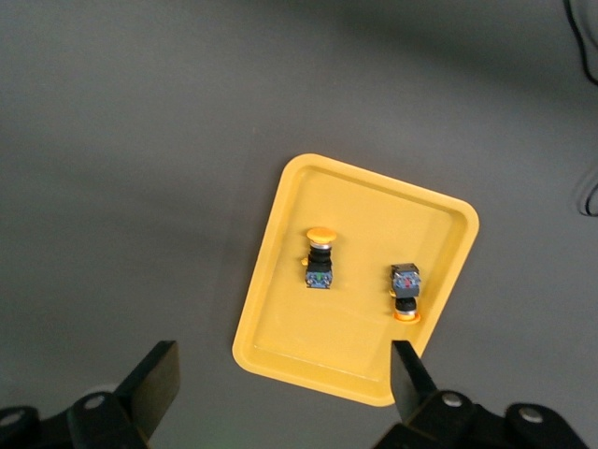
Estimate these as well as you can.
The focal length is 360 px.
**Question:** Determine whether the surface at [96, 346] is positioned farther from the camera than the surface at [307, 162]. True or false?
**Answer:** True

**Question:** the depth at the surface at [270, 151] (m)? Answer in a sentence.
**Answer:** The z-distance from the camera to the surface at [270, 151] is 0.479 m.

**Question:** In this picture, how far from the camera is the surface at [155, 168] (m)? Answer in a sentence.
**Answer:** The surface at [155, 168] has a depth from the camera of 0.491 m.

**Question:** What's the camera's distance to the surface at [142, 17] (m)? Answer in a sentence.
**Answer:** From the viewpoint of this photo, the surface at [142, 17] is 0.442 m away.

**Question:** Need depth of the surface at [305, 223] from the camera. [m] Answer in a sentence.
**Answer:** From the lens, the surface at [305, 223] is about 0.501 m away.

